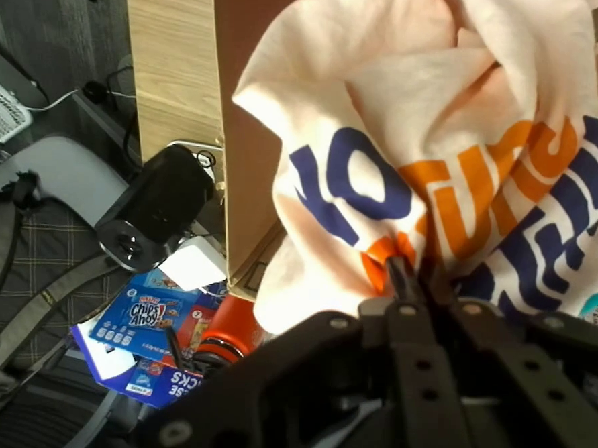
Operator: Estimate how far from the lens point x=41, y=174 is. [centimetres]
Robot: 128.9 centimetres.
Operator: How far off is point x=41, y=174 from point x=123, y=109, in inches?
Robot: Roughly 24.0 inches.
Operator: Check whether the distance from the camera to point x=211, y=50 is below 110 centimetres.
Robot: Yes
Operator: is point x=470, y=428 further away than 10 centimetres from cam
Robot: No
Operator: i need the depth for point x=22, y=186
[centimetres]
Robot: Depth: 130.8 centimetres.
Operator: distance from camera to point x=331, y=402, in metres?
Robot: 0.123 metres from the camera.
